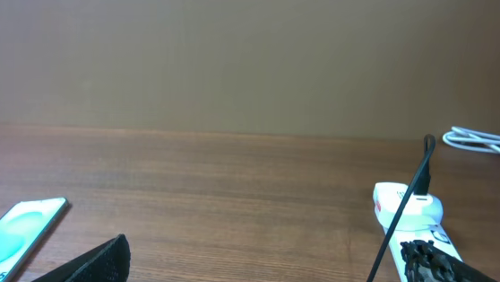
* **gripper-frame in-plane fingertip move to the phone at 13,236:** left: 30.8 cm, down: 17.1 cm
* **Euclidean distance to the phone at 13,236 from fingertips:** 40.4 cm
